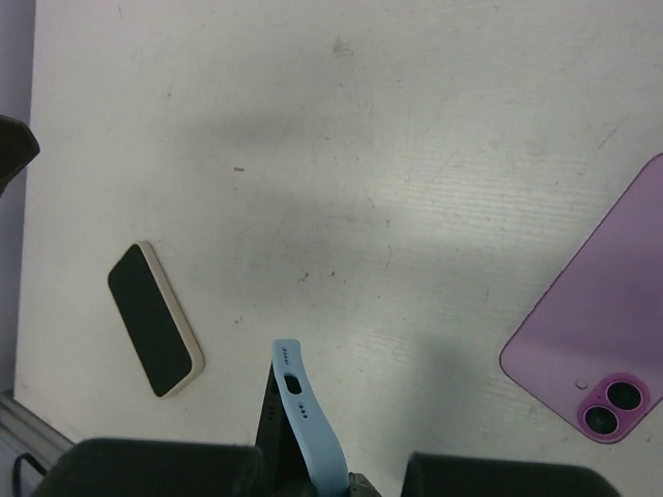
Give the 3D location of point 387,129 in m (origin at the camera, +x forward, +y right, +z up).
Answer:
(0.251, 0.036, 0.072)

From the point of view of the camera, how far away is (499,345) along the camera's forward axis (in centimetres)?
24.8

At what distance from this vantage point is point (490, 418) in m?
0.263

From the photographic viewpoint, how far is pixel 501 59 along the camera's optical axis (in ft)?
0.696

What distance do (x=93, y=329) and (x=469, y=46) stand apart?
48.0 cm

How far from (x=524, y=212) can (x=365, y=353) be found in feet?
0.481

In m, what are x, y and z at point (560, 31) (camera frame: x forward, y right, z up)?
(0.197, 0.113, 0.106)

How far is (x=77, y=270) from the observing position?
46.1 cm

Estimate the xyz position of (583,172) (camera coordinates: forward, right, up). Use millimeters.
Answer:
(206, 130, 38)

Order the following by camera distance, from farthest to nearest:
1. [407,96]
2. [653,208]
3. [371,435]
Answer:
[371,435], [407,96], [653,208]

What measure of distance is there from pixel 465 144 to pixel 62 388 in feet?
1.909

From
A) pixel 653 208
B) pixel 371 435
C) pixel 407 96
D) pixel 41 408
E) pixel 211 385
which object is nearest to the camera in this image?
pixel 653 208

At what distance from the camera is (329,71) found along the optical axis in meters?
0.259

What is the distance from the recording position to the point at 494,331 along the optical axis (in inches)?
9.74

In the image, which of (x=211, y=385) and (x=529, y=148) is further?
(x=211, y=385)

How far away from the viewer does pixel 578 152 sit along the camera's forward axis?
0.674 feet

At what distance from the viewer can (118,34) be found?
34.2 centimetres

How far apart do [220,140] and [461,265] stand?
202 millimetres

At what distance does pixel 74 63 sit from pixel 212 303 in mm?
262

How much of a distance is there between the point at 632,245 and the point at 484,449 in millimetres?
161

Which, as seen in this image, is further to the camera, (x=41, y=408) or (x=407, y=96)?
(x=41, y=408)

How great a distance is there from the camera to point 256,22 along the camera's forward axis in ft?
0.907
